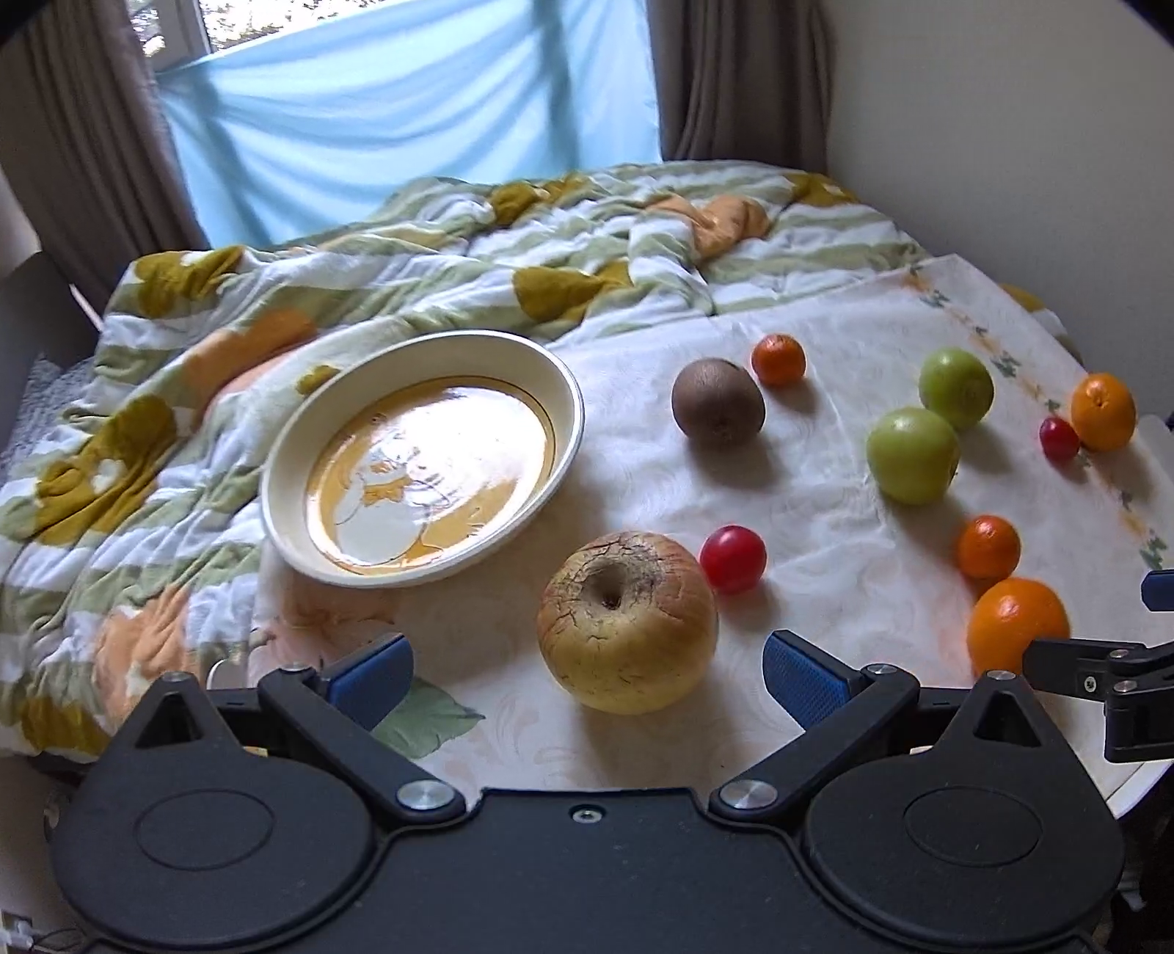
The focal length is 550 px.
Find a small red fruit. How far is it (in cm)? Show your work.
Pixel: (731, 559)
Edges: (719, 528), (749, 590)
Span in the image = sqrt((749 - 719)**2 + (590 - 528)**2) = 69 px
Physical span ~ 3.2 cm
Depth = focal length * physical span / span in the image = 550 * 3.2 / 69 = 25.5 cm
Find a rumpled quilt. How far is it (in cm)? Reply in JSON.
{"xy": [147, 410], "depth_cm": 65.1}
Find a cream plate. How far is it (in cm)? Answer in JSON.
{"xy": [422, 458], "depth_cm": 31.7}
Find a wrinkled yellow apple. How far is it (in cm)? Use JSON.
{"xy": [628, 623], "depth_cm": 18.3}
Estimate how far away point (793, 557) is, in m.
0.26
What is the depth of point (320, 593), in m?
0.27
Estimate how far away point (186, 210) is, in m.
0.93
